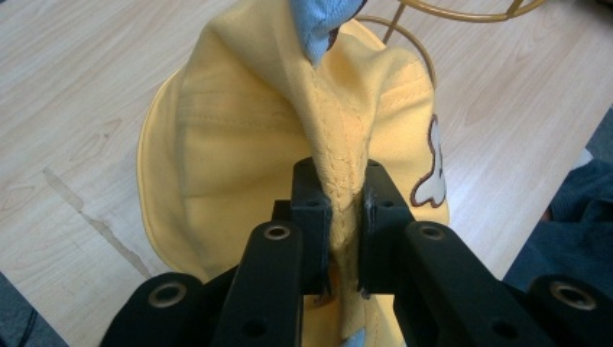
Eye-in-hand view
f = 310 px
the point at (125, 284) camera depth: 28.2 centimetres
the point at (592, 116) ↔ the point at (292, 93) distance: 47.0 centimetres
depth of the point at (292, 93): 9.4 centimetres
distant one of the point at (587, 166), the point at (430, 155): the point at (587, 166)
